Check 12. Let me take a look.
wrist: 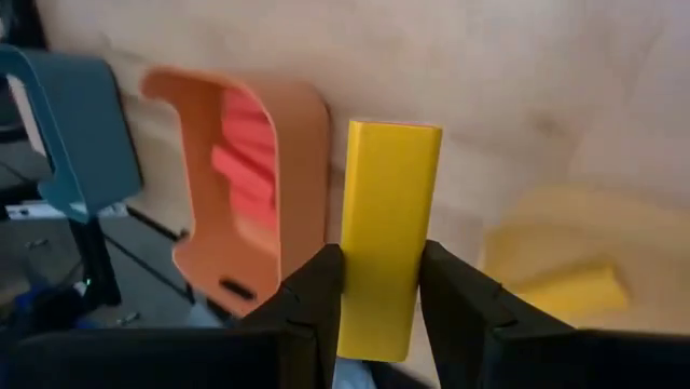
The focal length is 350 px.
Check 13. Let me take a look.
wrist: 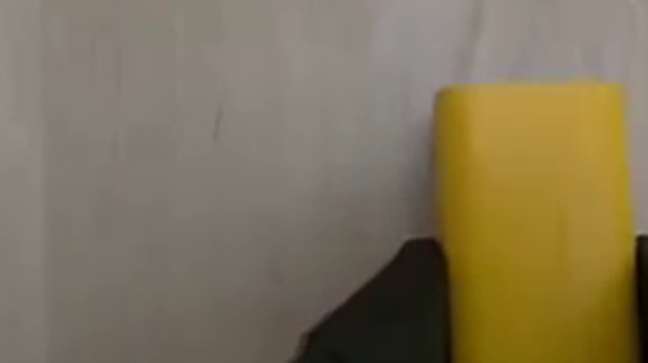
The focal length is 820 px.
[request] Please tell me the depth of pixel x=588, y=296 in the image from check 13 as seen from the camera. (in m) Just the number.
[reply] 0.090
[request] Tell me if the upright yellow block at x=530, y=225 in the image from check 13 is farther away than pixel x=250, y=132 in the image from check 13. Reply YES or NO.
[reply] NO
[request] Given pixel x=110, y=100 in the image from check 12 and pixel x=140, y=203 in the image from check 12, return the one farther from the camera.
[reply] pixel x=140, y=203 in the image from check 12
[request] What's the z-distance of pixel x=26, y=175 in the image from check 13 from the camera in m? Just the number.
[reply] 0.119
